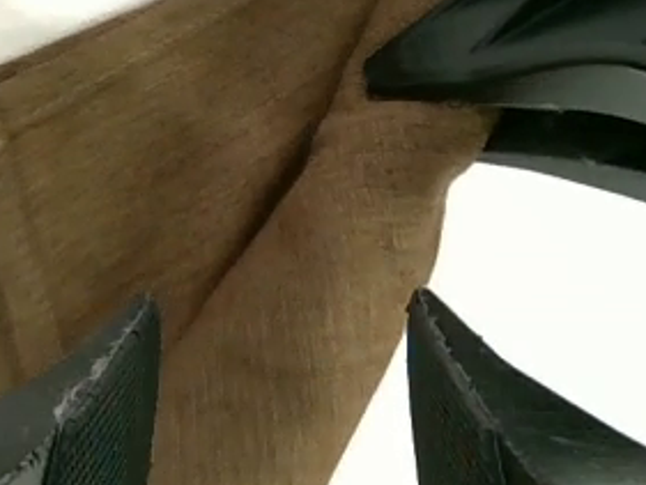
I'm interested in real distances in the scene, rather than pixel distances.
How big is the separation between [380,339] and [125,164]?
0.069 m

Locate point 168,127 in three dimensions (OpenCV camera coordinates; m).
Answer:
(-0.036, -0.027, 0.206)

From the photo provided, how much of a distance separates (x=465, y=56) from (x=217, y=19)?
0.197 feet

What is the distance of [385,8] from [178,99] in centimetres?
5.8

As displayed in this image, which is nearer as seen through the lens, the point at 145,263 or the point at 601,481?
the point at 601,481

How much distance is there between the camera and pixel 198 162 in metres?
0.210

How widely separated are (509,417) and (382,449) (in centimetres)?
14.8

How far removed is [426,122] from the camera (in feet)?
0.668

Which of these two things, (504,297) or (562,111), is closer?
(562,111)

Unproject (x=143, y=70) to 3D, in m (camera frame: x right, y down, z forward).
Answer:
(-0.041, -0.039, 0.202)

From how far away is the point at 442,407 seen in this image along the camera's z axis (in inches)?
4.55

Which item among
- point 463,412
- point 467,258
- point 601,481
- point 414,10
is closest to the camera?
point 601,481

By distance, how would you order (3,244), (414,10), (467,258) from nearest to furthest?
(3,244) < (414,10) < (467,258)

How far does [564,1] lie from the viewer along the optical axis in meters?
0.184

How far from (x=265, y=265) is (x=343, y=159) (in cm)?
3.0

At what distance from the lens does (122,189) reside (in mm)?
201

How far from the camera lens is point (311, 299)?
0.639ft

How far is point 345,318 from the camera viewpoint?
0.195 metres

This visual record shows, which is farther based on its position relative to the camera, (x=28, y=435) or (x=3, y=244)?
(x=3, y=244)

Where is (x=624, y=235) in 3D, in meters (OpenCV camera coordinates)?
(0.094, -0.002, 0.287)

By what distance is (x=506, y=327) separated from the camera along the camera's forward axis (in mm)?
262

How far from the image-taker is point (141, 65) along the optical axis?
7.95 inches
